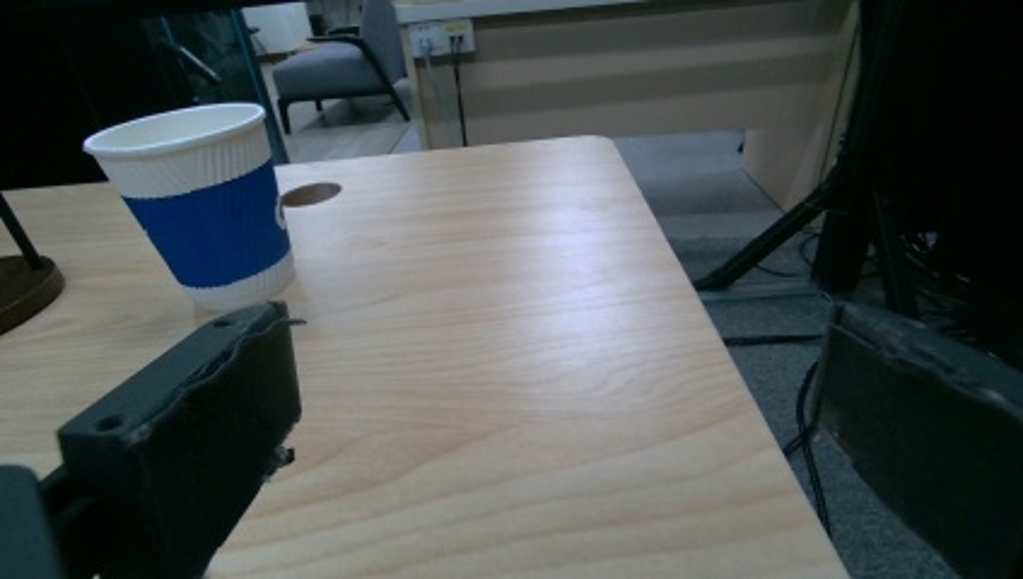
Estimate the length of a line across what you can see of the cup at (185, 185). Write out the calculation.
True size ~ 10.8 cm
Edges: (172, 112), (207, 307)
Size in the image = sqrt((207 - 172)**2 + (307 - 112)**2) = 198 px
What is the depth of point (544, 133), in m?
1.53
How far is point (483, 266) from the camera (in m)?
0.29
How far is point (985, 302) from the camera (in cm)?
101.3
